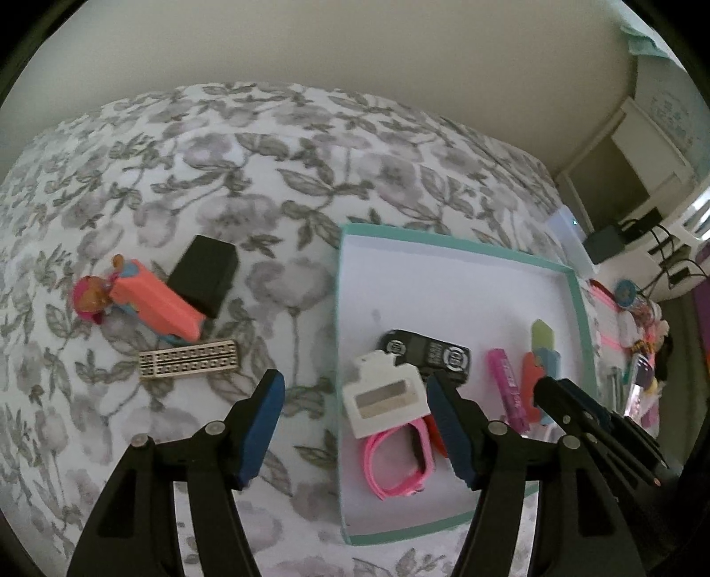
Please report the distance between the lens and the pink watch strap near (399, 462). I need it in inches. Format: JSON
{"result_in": 6.9}
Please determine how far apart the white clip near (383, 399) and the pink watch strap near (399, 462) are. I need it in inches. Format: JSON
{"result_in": 2.4}
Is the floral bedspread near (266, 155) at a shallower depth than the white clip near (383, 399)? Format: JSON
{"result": false}
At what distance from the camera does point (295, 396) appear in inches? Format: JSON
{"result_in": 7.2}
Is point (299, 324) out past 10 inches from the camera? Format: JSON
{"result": false}
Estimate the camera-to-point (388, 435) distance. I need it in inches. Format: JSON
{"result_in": 7.2}
